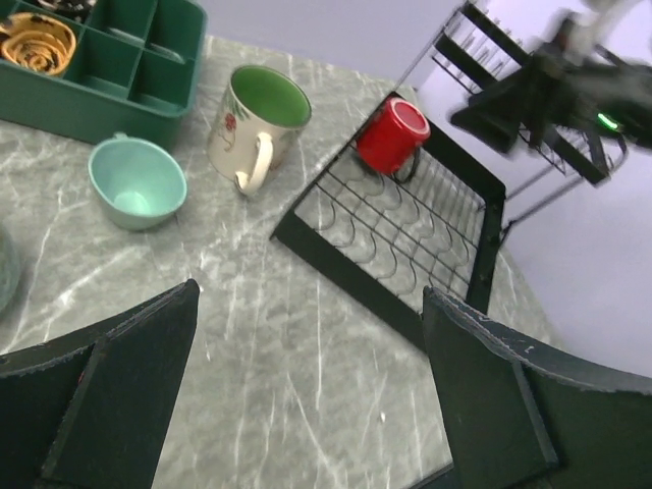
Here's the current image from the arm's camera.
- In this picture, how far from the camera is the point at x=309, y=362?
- 0.436 m
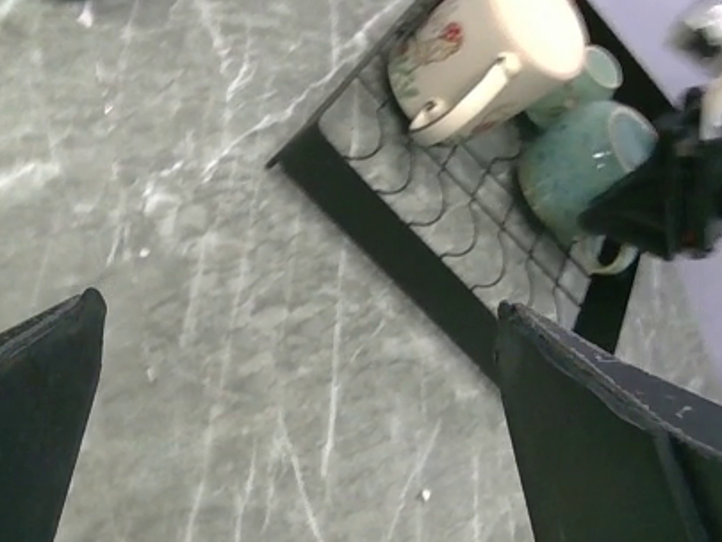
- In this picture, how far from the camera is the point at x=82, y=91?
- 0.414 m
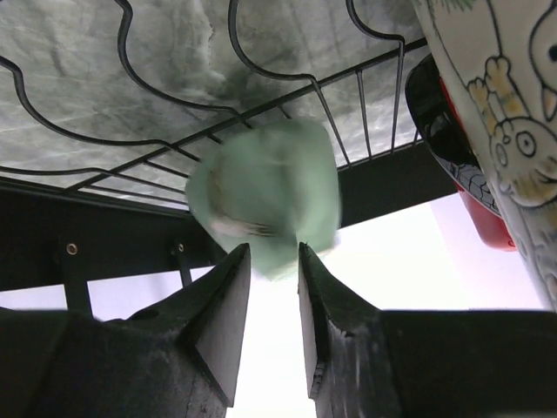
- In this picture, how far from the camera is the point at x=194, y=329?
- 0.062 m
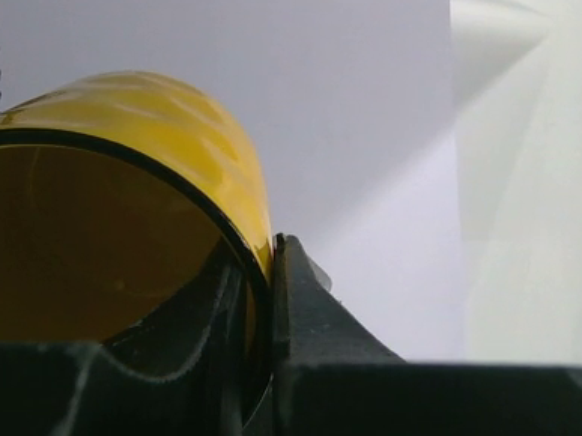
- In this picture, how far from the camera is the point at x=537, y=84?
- 1.040 m
